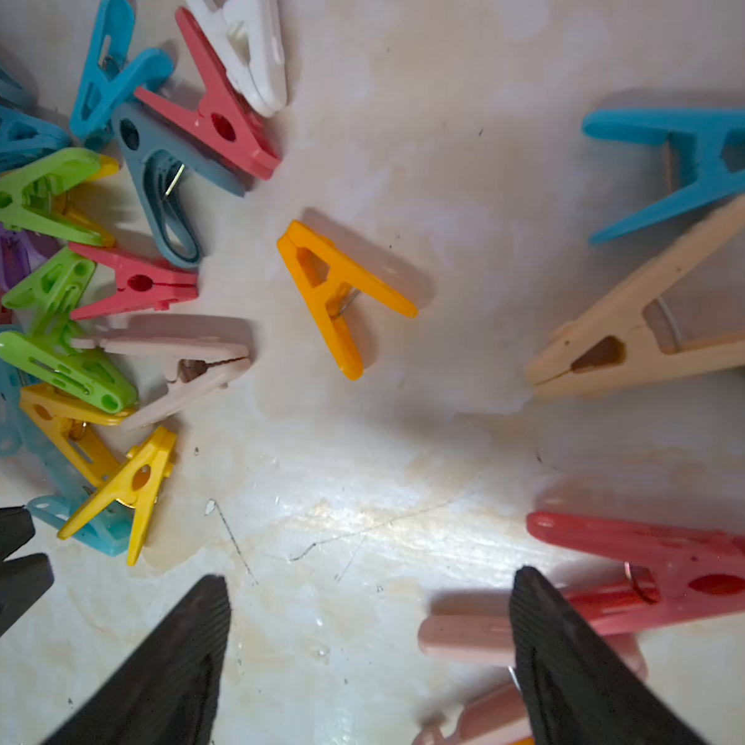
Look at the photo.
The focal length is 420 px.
In the photo, the pink peg at pixel column 466, row 636 is found to the right of the gripper.
To center on the orange peg at pixel column 344, row 290, the arm must translate left.
Along where the gripper points, the separation between its tips and the pink peg at pixel column 466, row 636 is 0.7 inches.
The range from the camera to the orange peg at pixel column 344, row 290 is 5.2 inches.
The horizontal and vertical correction to target the red peg at pixel column 679, row 567 is 2.9 inches to the right and 0.0 inches up.
In gripper coordinates, the vertical delta from the gripper's pointing axis to the pink peg at pixel column 466, row 636 is 1.5 inches down.
To line the gripper up with the orange peg at pixel column 344, row 290 in its own frame, it must move 1.9 inches up.
